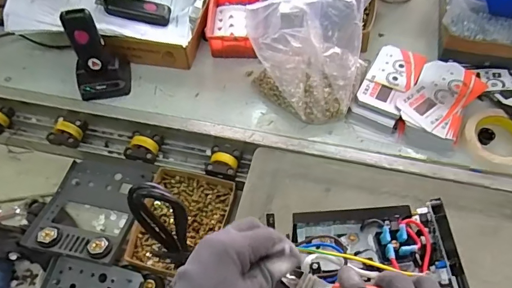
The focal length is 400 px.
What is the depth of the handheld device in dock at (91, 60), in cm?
66.4
